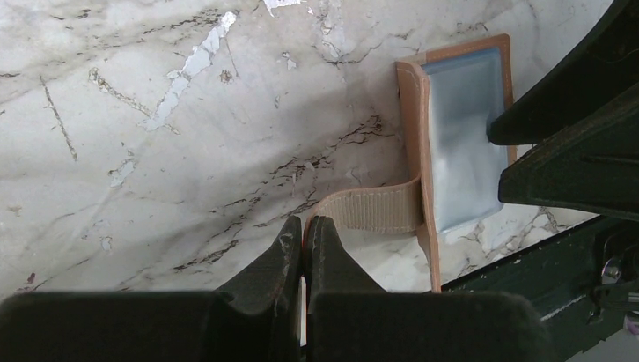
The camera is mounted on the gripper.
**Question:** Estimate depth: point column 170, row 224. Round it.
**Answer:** Around 17 cm

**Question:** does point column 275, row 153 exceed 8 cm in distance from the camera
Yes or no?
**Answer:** Yes

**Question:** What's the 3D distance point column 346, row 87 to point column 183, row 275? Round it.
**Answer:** Around 12 cm

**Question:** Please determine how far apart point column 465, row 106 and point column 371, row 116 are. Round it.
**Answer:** Around 6 cm

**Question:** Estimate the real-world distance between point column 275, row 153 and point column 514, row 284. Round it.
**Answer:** Around 22 cm

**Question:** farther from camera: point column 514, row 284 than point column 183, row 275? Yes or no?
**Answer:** Yes

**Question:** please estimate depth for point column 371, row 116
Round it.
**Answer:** Around 20 cm

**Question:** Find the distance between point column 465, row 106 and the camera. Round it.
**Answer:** Around 21 cm

